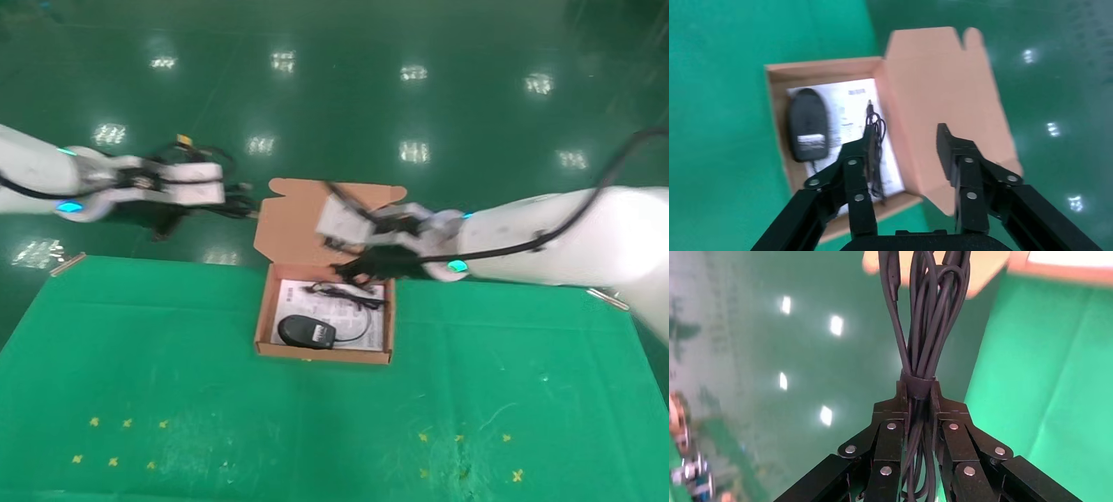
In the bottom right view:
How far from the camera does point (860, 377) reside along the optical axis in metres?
0.59

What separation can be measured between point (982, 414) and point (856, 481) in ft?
1.12

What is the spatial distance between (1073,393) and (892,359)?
0.29 meters

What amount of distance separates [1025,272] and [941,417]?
0.30 meters

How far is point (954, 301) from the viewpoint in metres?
0.14

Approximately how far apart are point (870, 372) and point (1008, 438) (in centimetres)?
28.6

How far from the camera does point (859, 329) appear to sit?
0.56m

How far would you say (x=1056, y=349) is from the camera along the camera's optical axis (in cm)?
33.2

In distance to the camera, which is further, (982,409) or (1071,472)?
(982,409)

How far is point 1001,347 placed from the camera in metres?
0.38

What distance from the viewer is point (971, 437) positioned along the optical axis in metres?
0.12

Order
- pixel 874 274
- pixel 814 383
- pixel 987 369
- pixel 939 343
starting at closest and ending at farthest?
pixel 939 343
pixel 987 369
pixel 874 274
pixel 814 383

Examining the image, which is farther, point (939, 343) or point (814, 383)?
point (814, 383)

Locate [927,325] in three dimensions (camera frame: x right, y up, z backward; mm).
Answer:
(19, 26, -145)

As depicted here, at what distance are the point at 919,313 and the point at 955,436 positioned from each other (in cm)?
6.7

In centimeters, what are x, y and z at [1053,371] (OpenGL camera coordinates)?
(20.2, 0.6, -33.8)

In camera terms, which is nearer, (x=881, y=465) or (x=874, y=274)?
(x=881, y=465)

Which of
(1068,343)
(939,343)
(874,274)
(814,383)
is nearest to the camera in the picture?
(939,343)

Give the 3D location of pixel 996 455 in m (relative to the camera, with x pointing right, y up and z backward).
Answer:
(0.040, -0.030, -0.102)

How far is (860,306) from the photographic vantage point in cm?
54.7

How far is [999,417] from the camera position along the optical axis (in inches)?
15.56

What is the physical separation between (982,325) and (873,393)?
0.26 metres

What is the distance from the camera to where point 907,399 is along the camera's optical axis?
0.15 metres
